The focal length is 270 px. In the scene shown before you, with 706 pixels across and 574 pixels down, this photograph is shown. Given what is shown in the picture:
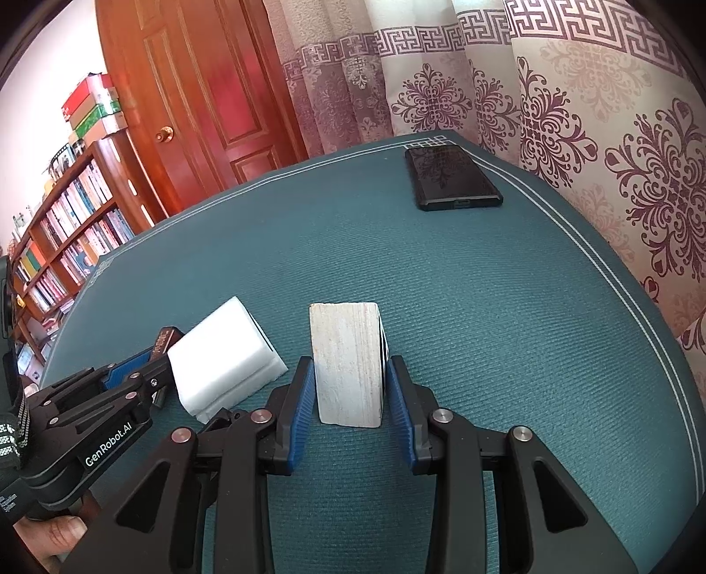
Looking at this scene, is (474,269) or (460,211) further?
(460,211)

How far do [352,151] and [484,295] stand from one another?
0.334 metres

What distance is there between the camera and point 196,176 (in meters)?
0.934

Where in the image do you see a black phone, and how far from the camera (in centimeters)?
[450, 177], 23.6 centimeters

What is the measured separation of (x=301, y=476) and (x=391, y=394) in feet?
0.187

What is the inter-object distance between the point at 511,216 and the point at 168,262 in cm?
37.2

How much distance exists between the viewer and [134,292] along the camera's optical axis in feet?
0.854

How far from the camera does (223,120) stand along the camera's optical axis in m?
0.808

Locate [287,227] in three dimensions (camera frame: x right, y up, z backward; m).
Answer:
(-0.059, 0.065, -0.251)

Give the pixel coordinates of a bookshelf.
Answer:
[66,230]

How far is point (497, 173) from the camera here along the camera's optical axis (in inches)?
9.38

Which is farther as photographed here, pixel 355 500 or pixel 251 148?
pixel 251 148

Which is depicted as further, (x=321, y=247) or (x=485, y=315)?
(x=321, y=247)

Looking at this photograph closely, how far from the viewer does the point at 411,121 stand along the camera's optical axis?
36.9 cm

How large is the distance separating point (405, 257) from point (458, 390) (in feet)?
0.324

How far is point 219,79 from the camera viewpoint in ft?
2.255

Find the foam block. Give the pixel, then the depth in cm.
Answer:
(221, 360), 12.2 cm

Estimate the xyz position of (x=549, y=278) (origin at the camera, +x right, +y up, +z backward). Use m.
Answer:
(0.129, 0.011, -0.138)

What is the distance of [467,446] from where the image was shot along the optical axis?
0.062 meters

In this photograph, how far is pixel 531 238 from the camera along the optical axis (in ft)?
0.542
